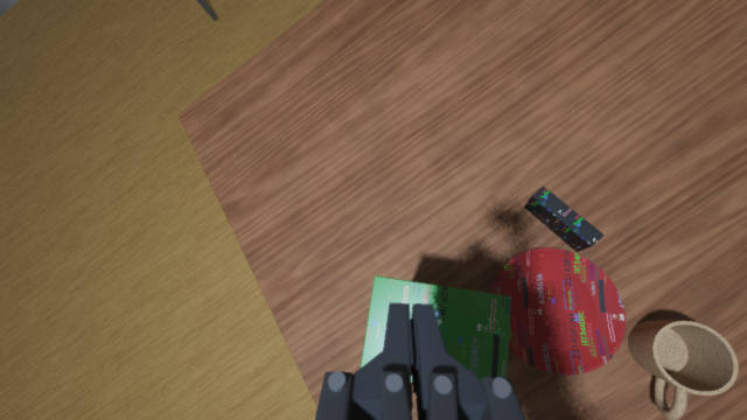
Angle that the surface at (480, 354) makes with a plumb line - 90°
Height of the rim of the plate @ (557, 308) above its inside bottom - 1.0 centimetres
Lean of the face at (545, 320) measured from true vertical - 90°
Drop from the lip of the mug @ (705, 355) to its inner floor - 6.0 centimetres
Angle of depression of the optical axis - 69°
